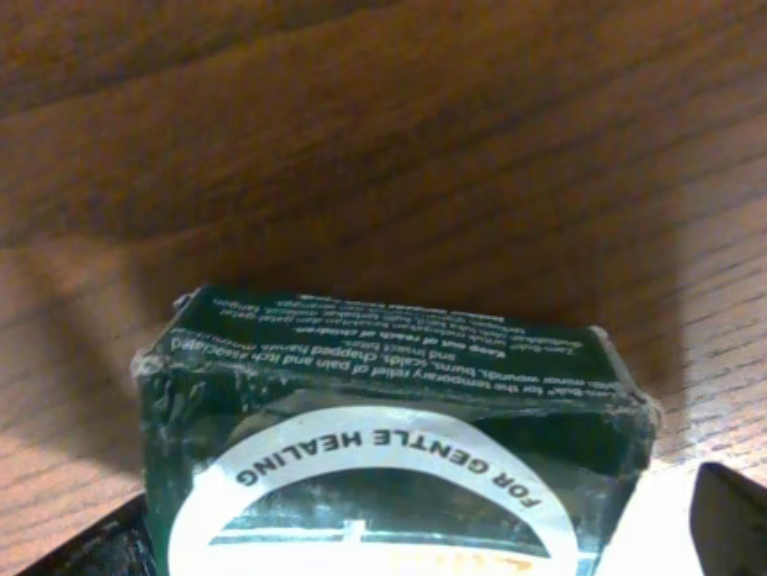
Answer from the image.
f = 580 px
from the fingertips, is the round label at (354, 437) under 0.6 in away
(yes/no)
no
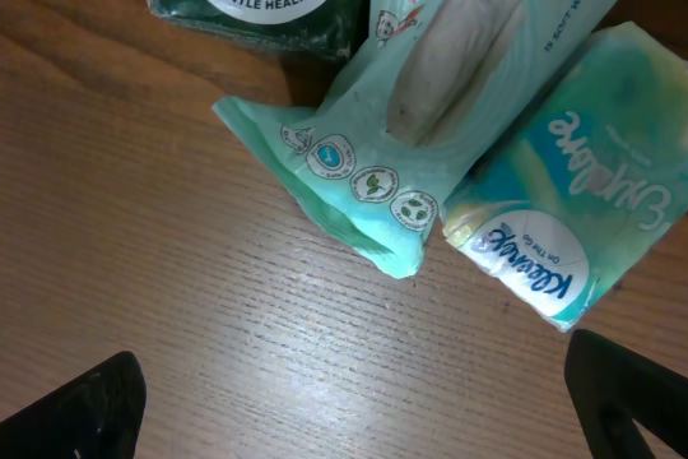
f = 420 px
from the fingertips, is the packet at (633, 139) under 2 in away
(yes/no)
no
